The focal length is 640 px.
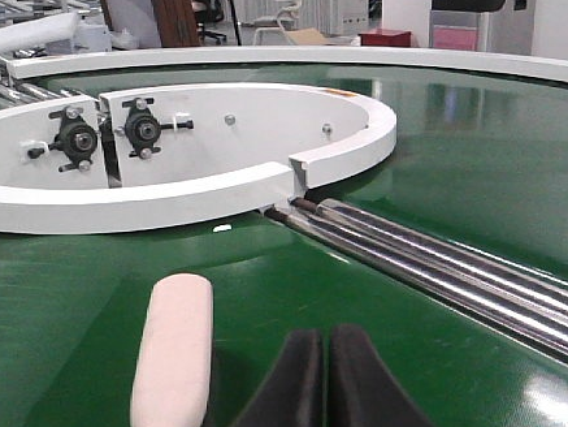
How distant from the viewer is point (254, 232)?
0.63 metres

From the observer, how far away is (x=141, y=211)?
2.064 ft

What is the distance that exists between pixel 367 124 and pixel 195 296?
0.52 meters

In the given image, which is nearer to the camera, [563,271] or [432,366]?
[432,366]

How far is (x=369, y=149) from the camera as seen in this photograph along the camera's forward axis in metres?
0.77

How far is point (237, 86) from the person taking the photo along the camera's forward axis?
3.808ft

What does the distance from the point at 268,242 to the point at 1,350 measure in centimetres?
24.1

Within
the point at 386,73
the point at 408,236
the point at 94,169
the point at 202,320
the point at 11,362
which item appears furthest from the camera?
the point at 386,73

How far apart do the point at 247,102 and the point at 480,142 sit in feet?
1.43

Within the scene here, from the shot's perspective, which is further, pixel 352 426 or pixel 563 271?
pixel 563 271

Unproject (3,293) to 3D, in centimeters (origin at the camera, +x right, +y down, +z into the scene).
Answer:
(-22.7, 6.5, 53.9)

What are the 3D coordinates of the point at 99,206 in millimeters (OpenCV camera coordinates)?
(-175, -7, 624)

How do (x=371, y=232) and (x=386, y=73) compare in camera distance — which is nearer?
(x=371, y=232)

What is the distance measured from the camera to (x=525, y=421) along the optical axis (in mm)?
358

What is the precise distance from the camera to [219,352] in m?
0.44

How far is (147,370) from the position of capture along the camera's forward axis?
33.1 centimetres

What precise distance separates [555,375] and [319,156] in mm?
390

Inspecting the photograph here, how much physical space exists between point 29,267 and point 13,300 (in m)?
0.06

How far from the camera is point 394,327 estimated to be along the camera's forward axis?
1.506 ft

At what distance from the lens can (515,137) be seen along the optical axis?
0.92 meters

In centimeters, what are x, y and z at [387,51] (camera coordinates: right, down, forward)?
(26.1, -40.5, 159.3)

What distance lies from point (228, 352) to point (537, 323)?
22.0cm

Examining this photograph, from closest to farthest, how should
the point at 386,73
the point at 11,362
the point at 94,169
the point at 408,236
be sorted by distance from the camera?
the point at 11,362 < the point at 408,236 < the point at 94,169 < the point at 386,73
